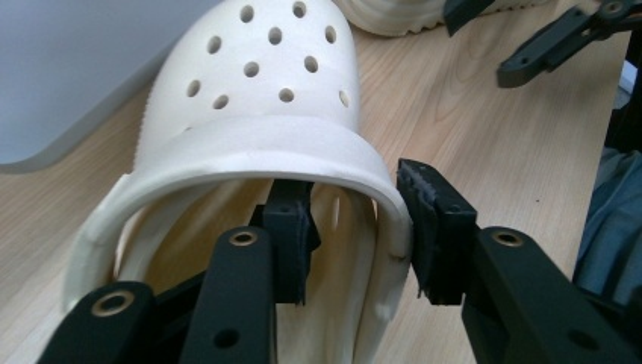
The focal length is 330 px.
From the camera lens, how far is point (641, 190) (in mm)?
237

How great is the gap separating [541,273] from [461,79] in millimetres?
224

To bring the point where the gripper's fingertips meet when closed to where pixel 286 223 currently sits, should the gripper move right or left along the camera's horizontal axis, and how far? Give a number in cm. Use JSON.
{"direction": "left", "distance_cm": 1.8}

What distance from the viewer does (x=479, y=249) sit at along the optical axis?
0.07 m

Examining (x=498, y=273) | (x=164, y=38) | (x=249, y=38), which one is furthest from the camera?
(x=164, y=38)

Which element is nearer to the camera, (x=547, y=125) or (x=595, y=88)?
(x=547, y=125)

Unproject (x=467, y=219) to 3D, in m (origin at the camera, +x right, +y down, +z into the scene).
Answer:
(0.034, 0.009, 0.075)

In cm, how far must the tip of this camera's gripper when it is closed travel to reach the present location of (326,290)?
7.6

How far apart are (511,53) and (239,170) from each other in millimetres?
290

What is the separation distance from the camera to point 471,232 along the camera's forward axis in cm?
7.6

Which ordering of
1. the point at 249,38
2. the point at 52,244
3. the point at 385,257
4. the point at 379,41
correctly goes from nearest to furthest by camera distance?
the point at 385,257, the point at 249,38, the point at 52,244, the point at 379,41

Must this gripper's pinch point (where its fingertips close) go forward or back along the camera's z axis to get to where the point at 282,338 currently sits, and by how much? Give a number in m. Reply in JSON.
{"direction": "forward", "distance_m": 0.047}

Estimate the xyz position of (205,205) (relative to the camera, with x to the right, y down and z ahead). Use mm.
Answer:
(-60, 13, 171)

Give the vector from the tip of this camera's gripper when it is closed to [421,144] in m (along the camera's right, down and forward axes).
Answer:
(0.058, -0.031, 0.108)

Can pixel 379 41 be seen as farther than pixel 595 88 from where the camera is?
No

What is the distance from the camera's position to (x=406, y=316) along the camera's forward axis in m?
0.18

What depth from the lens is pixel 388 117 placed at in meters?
0.22

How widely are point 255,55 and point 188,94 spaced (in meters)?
0.03

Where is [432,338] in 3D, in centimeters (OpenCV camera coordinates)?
(6.1, 8.5, 17.6)

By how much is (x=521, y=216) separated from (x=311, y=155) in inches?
7.79

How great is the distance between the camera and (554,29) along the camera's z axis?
0.507 feet

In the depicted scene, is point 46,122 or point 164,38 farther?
point 164,38

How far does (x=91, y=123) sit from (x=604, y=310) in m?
0.21

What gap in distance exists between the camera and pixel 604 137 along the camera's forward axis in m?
0.27

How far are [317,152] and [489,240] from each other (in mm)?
44

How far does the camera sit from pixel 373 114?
0.724ft

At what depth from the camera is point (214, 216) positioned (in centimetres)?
17.1
